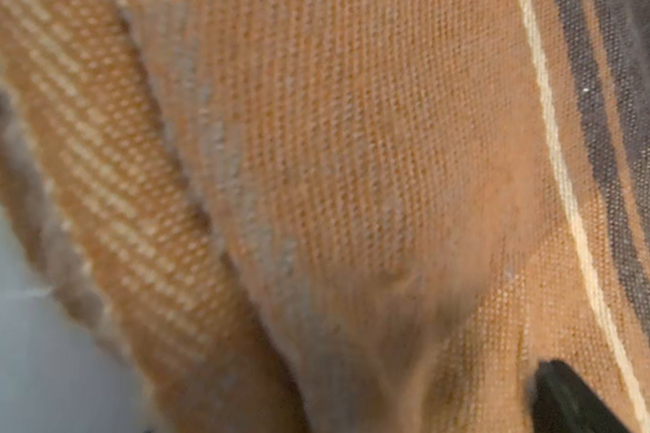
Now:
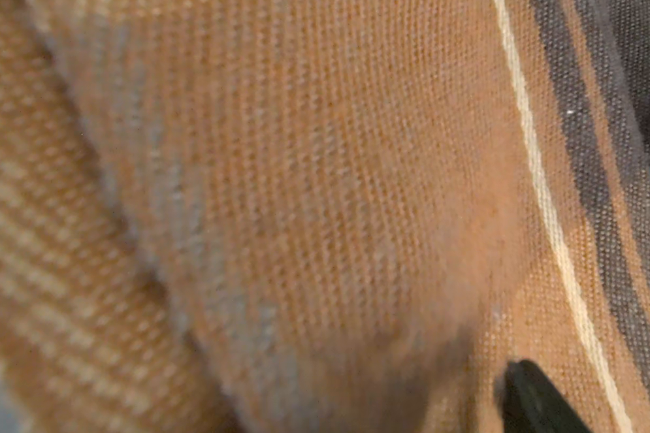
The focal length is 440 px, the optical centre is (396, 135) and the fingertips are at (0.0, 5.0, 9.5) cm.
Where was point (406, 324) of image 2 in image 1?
[408, 268]
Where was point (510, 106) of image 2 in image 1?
[530, 82]
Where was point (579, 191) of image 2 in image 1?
[592, 166]
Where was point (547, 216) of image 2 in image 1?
[563, 188]
